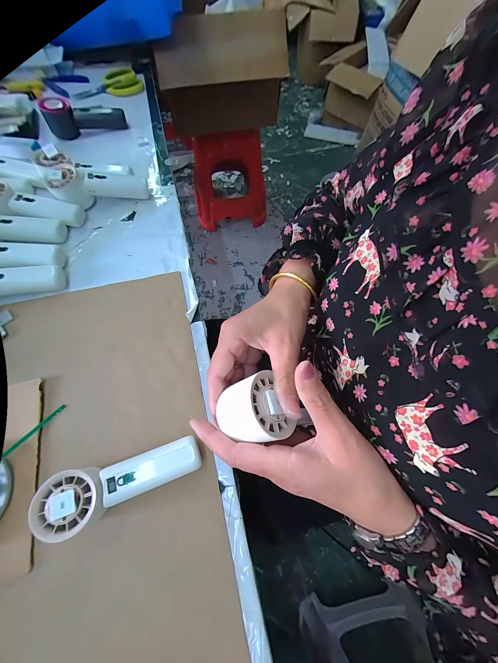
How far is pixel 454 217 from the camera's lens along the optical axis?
153 mm

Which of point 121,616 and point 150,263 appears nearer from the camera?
point 121,616

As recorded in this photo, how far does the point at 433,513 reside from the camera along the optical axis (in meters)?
0.17

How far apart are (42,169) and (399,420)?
634 millimetres

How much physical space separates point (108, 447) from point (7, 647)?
0.18 metres

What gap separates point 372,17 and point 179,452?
2.83 metres

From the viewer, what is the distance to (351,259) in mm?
218

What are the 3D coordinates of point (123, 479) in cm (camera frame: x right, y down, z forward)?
(-13.2, 15.7, 25.6)

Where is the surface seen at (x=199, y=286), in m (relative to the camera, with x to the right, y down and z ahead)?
(-0.258, -0.232, 1.263)

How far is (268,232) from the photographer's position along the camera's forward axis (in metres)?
1.40

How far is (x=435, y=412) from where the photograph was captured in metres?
0.16

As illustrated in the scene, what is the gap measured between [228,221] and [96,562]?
4.627 ft

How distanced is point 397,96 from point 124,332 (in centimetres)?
167.8

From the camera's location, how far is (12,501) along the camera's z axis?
27.3 cm

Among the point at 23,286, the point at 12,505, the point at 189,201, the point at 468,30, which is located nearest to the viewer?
the point at 468,30

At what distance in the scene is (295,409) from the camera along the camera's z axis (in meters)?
0.19

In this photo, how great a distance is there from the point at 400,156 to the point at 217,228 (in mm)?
1299

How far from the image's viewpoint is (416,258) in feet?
0.57

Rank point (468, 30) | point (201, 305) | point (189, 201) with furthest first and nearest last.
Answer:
point (189, 201) > point (201, 305) > point (468, 30)

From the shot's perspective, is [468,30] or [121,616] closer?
[468,30]

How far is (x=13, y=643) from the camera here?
0.23 m

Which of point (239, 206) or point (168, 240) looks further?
point (239, 206)

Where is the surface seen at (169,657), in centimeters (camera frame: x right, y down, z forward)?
(-7.5, 30.8, 22.9)
